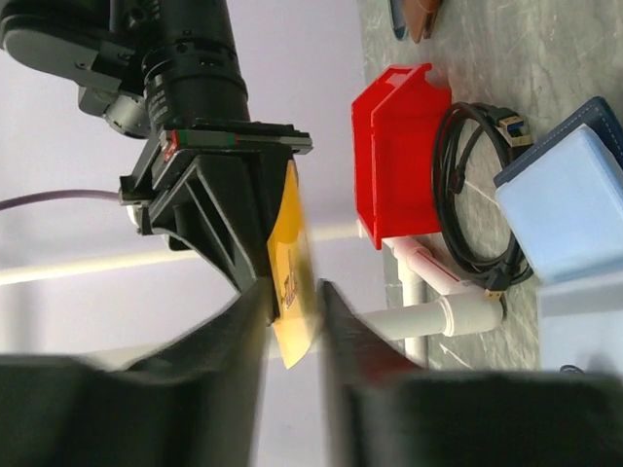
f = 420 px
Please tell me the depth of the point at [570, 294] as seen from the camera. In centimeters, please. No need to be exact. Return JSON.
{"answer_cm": 23}

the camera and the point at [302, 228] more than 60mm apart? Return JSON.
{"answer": true}

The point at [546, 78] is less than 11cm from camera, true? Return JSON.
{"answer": false}

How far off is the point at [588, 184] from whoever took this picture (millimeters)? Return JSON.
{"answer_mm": 202}

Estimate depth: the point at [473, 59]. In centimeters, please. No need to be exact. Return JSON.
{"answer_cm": 35}

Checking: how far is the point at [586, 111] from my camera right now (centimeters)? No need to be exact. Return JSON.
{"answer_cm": 20}

